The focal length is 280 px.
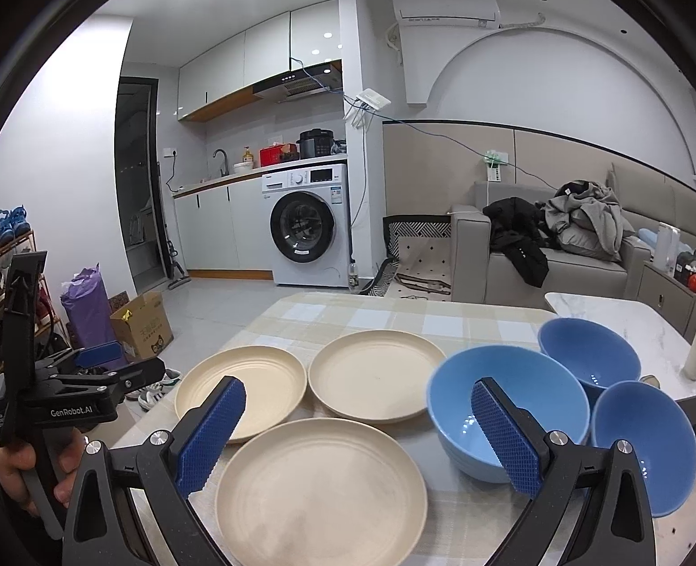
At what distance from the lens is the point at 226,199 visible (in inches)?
86.40

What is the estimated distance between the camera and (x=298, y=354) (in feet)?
1.560

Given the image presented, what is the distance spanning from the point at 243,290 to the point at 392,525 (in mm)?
2296

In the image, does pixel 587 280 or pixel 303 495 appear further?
pixel 587 280

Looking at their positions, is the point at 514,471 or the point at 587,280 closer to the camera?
the point at 514,471

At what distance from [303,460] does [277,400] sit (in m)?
0.122

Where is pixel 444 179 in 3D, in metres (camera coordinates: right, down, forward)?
(0.778, -0.862, 2.048)

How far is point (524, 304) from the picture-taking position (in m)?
1.421

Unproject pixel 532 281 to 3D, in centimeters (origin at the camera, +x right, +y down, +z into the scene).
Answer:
(104.8, -2.7, 131.3)

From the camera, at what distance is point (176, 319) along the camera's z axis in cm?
186.7

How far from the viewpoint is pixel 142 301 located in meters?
1.307

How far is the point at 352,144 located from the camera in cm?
166.7

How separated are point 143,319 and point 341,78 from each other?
2.220 m

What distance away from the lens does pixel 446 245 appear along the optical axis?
223.1 cm

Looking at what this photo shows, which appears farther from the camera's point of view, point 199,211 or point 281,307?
point 199,211

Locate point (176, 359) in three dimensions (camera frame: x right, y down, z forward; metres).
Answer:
(-1.040, 0.439, 1.370)

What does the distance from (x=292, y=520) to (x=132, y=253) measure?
361.6cm

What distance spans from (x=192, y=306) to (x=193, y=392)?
6.535 feet

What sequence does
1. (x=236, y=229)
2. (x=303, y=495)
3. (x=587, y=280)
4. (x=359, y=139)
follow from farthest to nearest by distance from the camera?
(x=236, y=229)
(x=359, y=139)
(x=587, y=280)
(x=303, y=495)

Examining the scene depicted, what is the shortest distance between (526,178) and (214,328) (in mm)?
2639

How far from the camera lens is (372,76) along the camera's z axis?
156.3 cm

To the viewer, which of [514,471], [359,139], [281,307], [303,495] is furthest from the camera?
[359,139]

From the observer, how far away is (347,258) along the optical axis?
6.453ft
